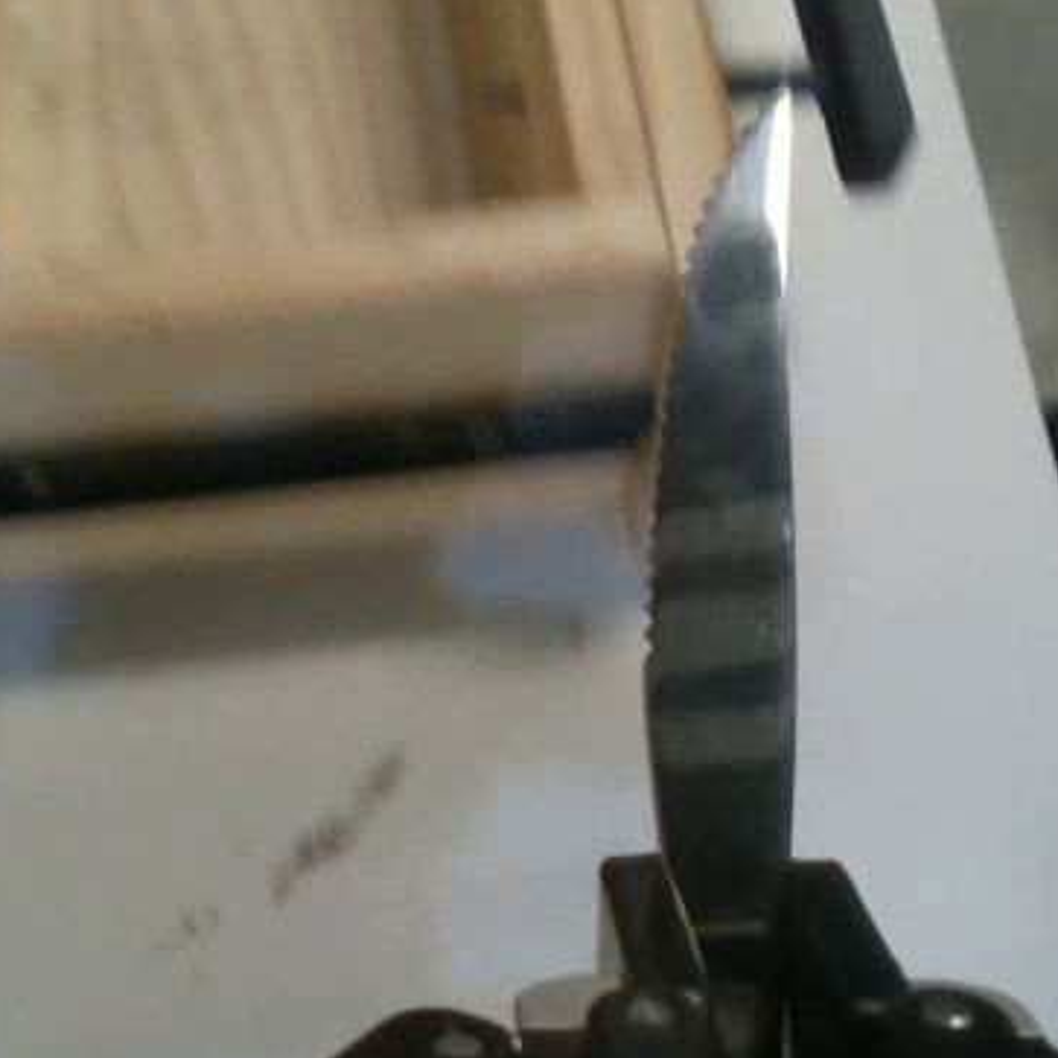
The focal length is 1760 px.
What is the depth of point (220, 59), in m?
0.47
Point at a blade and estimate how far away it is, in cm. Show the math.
Pixel: (718, 668)
Edge pixels: (657, 524), (791, 524)
Span in the image = 791 − 657 = 134 px
Real span ≈ 1.3 cm
Depth = focal length × real span / span in the image = 1760 × 1.3 / 134 = 17.1 cm
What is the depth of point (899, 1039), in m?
0.14
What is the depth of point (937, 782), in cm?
41.6
